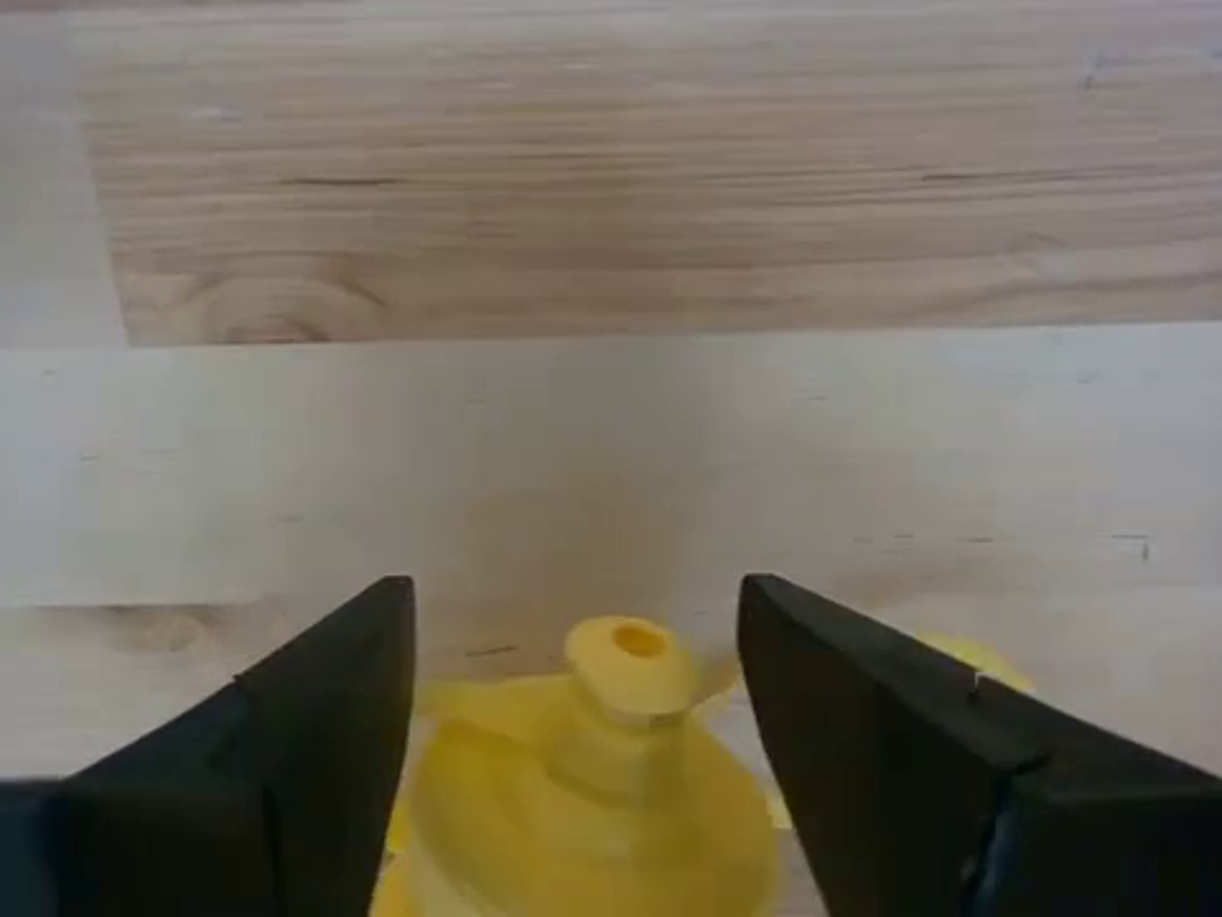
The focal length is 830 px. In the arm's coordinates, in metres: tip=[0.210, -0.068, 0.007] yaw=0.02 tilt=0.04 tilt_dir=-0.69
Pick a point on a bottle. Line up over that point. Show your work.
Bottle: pixel (599, 762)
Spot straight below the gripper: (572, 536)
Offset right in the picture ≈ -0.001 m
Offset up in the picture ≈ -0.006 m
Picture right, in the arm's axes = (cos(yaw), sin(yaw)) = (cos(0.02), sin(0.02)) = (1.000, 0.020)
Picture up, in the arm's axes = (-sin(yaw), cos(yaw)) = (-0.020, 1.000)
Move = offset right · picture right + offset up · picture up = -0.001 · (1.000, 0.020) + (-0.006) · (-0.020, 1.000) = (-0.001, -0.006) m
Goal = tip + move = (0.210, -0.068) + (-0.001, -0.006) = (0.209, -0.074) m
Distance to move = √((-0.001)² + (-0.006)²) = 0.006 m
Lined up to begin with (within 0.02 m)? 0.006 < 0.02, so yes
